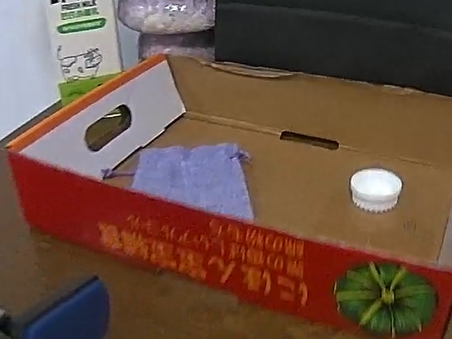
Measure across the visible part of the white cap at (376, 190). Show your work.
True size ≈ 4.0 cm
Opposite edges: (351, 190), (401, 190)
Size in the image = 401 − 351 = 50 px
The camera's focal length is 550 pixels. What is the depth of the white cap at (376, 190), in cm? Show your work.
Depth = focal length × true size / size in the image = 550 × 4.0 / 50 = 44.0 cm
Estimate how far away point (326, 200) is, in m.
0.45
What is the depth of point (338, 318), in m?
0.32
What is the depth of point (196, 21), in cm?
52.9
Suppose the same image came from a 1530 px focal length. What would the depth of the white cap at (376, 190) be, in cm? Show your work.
Depth = focal length × true size / size in the image = 1530 × 4.0 / 50 = 122.4 cm
